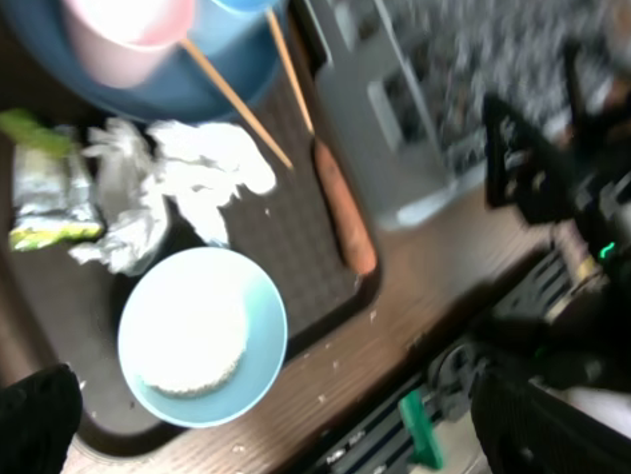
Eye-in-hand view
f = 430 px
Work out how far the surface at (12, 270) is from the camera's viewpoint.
Approximately 267mm.
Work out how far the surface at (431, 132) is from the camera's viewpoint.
Approximately 357mm.
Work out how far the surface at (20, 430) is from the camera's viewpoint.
Approximately 73mm.
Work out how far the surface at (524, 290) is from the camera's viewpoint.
Approximately 537mm.
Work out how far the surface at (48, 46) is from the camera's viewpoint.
Approximately 286mm.
